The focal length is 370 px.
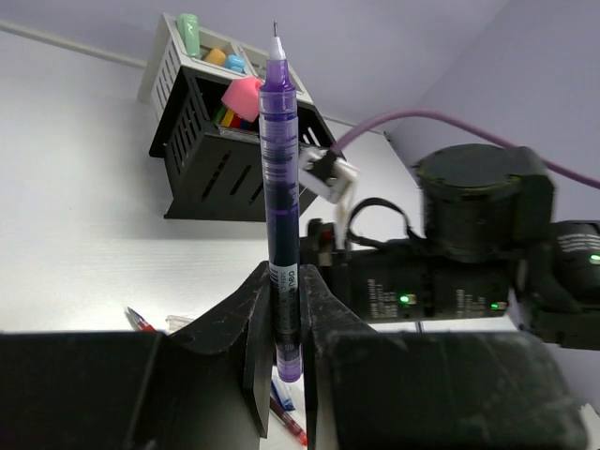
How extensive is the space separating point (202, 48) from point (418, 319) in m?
0.428

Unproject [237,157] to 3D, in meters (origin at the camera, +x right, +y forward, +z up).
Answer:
(-0.066, 0.374, 0.074)

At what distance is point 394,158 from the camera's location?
2.888 feet

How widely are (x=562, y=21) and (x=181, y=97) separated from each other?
2.473 ft

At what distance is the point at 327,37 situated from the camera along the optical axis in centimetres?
69.2

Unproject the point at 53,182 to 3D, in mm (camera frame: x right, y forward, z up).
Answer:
(-250, 365, 48)

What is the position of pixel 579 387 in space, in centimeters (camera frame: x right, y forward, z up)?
(51.0, 66.8, -28.9)

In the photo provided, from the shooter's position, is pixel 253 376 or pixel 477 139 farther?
pixel 477 139

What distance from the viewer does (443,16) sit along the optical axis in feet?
2.473

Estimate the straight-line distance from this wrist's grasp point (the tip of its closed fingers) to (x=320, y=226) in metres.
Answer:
0.129

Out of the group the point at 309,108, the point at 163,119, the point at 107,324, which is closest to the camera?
the point at 107,324

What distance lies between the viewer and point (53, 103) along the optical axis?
0.427 meters

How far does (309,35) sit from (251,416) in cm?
71.6

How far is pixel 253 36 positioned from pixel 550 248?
0.593 metres

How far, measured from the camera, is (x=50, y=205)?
34.8 cm

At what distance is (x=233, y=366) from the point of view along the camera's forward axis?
0.212 ft

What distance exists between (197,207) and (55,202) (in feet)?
0.446

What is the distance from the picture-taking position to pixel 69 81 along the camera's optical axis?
465 millimetres

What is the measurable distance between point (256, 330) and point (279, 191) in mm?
37

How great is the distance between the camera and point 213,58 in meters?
0.463

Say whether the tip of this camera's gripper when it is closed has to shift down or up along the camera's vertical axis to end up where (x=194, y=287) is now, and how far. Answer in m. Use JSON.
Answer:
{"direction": "down", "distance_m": 0.043}

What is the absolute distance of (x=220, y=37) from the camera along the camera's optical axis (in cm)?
48.0

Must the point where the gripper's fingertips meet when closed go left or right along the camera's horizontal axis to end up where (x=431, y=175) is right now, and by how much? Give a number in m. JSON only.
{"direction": "right", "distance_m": 0.078}

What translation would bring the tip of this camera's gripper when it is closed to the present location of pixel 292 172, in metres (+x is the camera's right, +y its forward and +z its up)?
(0.003, -0.052, 0.032)

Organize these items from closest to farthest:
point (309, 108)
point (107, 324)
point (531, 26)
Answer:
point (107, 324) < point (309, 108) < point (531, 26)

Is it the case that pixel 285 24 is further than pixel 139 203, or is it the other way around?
pixel 285 24

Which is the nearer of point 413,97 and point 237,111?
point 237,111
